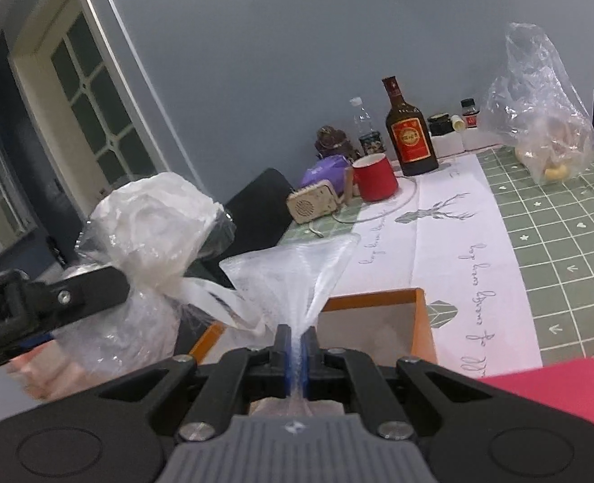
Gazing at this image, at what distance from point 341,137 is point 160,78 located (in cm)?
68.8

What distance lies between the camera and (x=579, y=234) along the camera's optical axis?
34.3 cm

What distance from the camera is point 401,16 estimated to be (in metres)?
0.716

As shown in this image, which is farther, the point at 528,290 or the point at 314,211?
the point at 314,211

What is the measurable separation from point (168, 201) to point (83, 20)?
1663 mm

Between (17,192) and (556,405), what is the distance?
2.511m

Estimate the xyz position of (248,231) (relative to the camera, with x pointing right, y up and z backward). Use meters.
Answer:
(-0.111, 0.024, -0.773)

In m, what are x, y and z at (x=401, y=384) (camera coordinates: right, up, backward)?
(0.028, -0.038, -0.081)

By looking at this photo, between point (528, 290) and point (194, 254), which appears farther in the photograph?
point (528, 290)

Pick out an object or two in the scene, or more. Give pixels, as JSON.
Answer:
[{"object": "thin clear bag", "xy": [294, 275]}]

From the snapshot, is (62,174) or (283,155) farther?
(62,174)

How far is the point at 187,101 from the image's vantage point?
41.40 inches

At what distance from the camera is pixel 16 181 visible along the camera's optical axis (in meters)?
1.628

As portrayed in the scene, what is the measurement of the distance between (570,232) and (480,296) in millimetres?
181

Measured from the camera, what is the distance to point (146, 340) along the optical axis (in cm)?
13.5

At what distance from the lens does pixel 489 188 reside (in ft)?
1.848

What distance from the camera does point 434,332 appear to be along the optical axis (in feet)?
1.127

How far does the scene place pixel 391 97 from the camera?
71.3 cm
